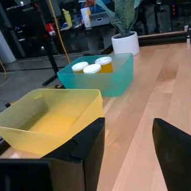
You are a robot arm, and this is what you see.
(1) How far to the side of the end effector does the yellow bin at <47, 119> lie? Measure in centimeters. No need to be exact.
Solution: 17 cm to the left
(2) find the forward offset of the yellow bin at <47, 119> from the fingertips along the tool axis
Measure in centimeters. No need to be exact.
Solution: ~26 cm
